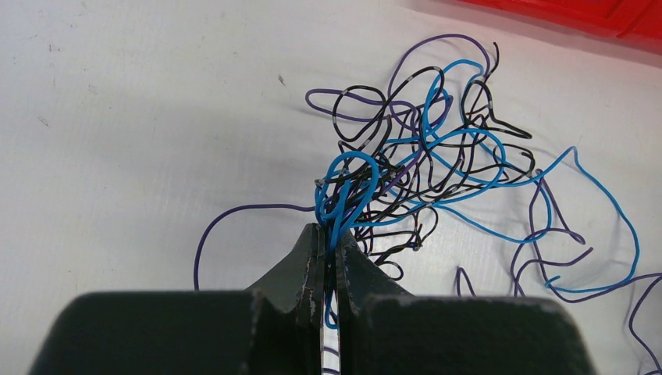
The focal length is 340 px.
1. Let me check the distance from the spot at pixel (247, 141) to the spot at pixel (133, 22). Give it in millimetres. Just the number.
96
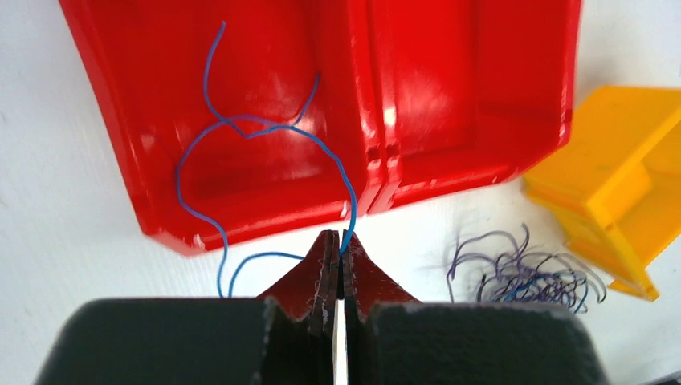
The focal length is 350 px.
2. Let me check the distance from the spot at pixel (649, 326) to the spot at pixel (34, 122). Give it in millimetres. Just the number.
639
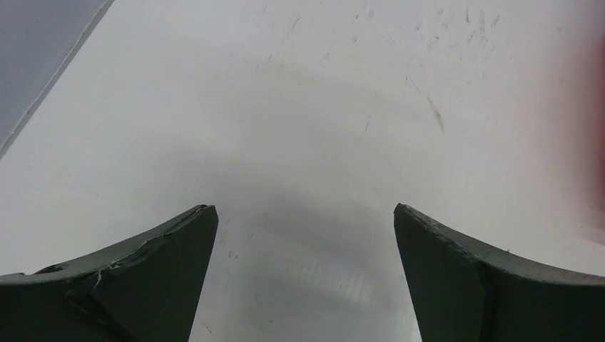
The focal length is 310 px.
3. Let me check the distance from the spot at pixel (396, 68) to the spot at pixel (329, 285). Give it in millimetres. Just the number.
154
